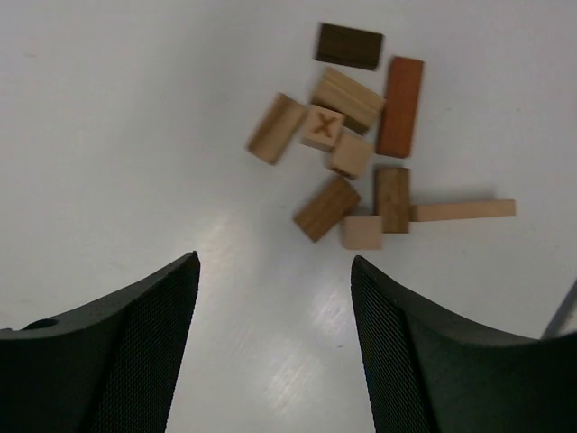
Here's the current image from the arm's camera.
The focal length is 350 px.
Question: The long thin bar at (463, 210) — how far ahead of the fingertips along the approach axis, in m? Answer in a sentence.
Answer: The approach-axis offset between the TCP and the long thin bar at (463, 210) is 0.139 metres.

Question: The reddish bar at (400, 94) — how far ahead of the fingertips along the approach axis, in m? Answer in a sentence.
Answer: The approach-axis offset between the TCP and the reddish bar at (400, 94) is 0.224 metres.

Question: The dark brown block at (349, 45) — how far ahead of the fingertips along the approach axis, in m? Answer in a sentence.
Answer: The approach-axis offset between the TCP and the dark brown block at (349, 45) is 0.259 metres.

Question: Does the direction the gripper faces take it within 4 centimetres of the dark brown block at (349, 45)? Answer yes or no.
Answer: no

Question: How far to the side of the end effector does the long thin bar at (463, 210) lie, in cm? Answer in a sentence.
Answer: Measured sideways from the fingers, the position of the long thin bar at (463, 210) is 17.2 centimetres right.

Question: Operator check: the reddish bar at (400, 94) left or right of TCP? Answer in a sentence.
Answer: To grasp the reddish bar at (400, 94), the jaws have to slide right.

